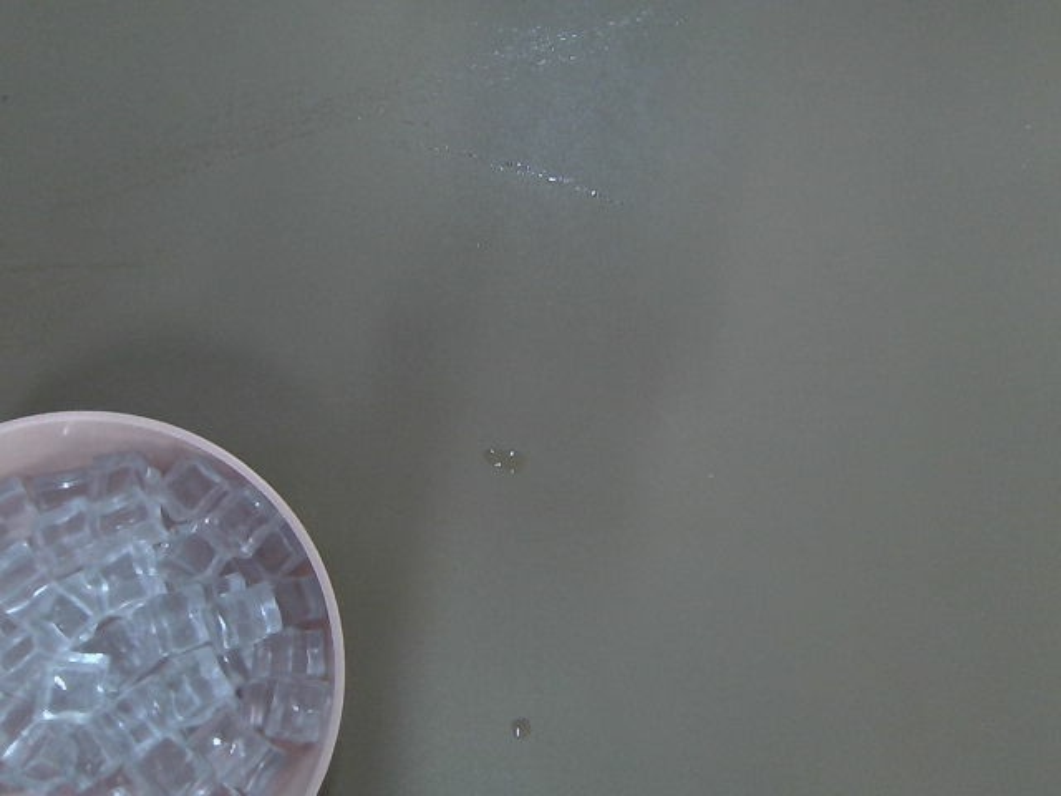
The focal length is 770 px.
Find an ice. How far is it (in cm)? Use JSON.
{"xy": [249, 614], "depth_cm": 32.6}
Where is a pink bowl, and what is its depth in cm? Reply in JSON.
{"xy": [42, 443], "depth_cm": 31.0}
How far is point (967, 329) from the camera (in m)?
0.426
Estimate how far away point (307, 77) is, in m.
0.414
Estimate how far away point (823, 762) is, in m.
0.393
